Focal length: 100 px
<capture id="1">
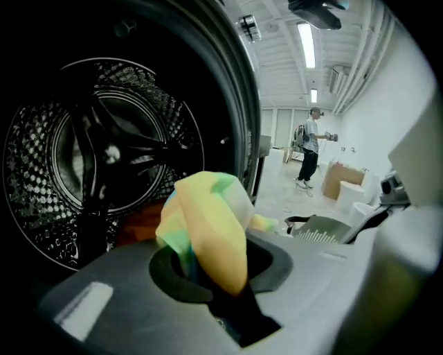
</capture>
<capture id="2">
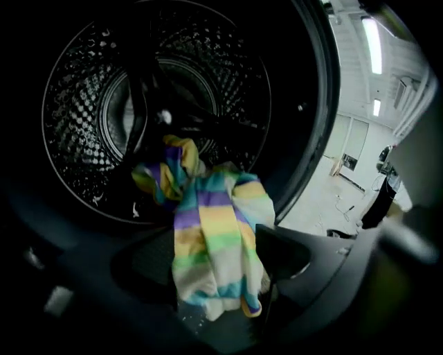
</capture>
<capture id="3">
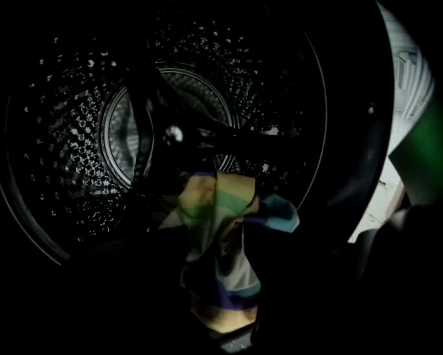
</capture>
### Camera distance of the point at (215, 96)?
13.5 inches

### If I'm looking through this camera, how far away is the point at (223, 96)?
13.5 inches

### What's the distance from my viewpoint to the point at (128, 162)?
11.6 inches

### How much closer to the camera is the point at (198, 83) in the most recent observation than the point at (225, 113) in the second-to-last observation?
4.5 inches

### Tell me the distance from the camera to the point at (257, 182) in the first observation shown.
33.6 inches

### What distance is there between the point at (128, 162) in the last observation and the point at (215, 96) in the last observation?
15.7 inches

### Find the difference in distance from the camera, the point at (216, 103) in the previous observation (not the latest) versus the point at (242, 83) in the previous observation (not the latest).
6.5 inches

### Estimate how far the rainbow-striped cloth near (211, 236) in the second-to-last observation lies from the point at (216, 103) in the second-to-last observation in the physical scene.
20.0 inches

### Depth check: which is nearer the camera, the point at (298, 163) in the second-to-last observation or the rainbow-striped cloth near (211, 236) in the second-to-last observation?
The rainbow-striped cloth near (211, 236) in the second-to-last observation

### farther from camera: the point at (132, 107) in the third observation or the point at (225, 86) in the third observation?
The point at (225, 86) in the third observation

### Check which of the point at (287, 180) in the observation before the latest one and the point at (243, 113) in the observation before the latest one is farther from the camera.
The point at (243, 113) in the observation before the latest one

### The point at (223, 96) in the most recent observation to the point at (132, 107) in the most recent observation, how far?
12.6 inches

